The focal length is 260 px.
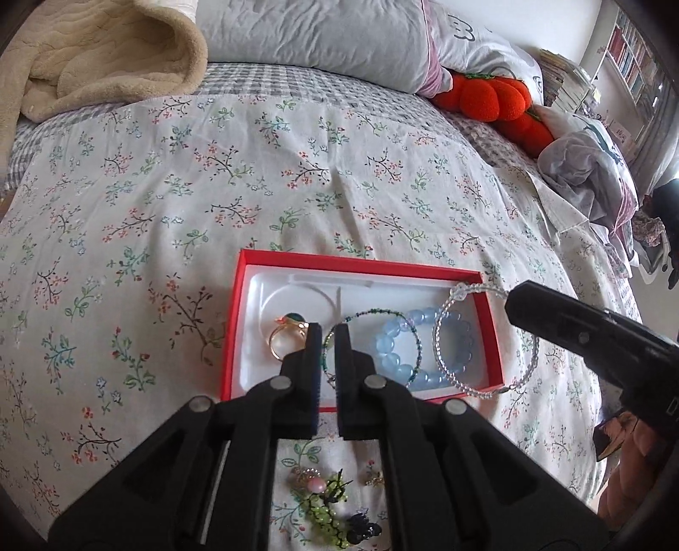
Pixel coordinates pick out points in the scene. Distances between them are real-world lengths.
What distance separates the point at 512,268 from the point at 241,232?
0.326 metres

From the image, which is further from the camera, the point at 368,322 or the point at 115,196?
the point at 115,196

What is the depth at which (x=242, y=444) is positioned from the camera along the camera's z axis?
5.1 cm

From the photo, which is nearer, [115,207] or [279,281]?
[279,281]

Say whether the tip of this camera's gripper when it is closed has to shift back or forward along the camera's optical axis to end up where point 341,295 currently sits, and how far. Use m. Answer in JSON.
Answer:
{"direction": "forward", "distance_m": 0.044}

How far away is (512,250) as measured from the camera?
12.01 inches

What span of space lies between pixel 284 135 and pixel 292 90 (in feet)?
0.418

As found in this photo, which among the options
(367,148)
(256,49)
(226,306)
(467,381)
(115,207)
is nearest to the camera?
(467,381)

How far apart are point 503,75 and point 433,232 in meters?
0.738

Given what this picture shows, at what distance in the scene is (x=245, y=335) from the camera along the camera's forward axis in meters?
0.144

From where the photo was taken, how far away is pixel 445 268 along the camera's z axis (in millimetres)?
176

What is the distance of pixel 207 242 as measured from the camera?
212mm

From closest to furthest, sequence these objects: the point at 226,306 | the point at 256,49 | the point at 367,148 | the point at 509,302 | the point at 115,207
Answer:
the point at 509,302 → the point at 226,306 → the point at 115,207 → the point at 367,148 → the point at 256,49

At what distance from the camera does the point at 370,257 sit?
0.763ft

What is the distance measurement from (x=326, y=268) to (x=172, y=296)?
11.9 centimetres

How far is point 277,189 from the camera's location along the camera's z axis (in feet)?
0.936

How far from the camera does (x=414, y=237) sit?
0.263m

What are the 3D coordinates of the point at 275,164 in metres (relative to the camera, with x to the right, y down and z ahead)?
(-0.064, -0.123, 0.293)

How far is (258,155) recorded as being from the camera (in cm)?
29.2

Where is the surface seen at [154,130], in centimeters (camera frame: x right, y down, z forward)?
(-23.0, -18.2, 25.5)

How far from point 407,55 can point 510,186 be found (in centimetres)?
37.0

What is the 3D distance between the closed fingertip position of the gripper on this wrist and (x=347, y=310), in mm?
42

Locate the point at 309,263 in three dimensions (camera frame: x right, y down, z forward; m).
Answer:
(-0.012, -0.002, 0.167)

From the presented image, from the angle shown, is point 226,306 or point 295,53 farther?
point 295,53

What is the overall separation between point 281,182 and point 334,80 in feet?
1.253

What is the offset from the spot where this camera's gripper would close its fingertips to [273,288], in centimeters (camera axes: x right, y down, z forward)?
(-3.5, -2.1, 3.6)

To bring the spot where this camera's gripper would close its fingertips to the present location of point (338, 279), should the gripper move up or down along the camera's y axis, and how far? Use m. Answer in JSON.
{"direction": "up", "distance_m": 0.027}
